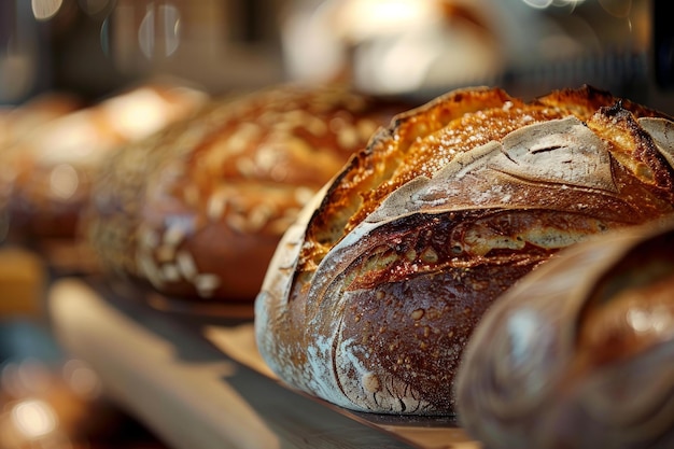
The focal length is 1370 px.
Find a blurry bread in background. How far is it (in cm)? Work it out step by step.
Position in the image: (224, 188)
Edges: (104, 263), (405, 104)
Apparent span = √((405 − 104)² + (263 − 104)²) = 340 px
True span ≈ 24.0 cm
Distance = focal length × true span ÷ apparent span = 1370 × 24.0 ÷ 340 = 96.7 cm
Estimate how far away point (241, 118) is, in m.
0.985
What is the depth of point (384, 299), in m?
0.693
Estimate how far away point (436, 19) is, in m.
1.280
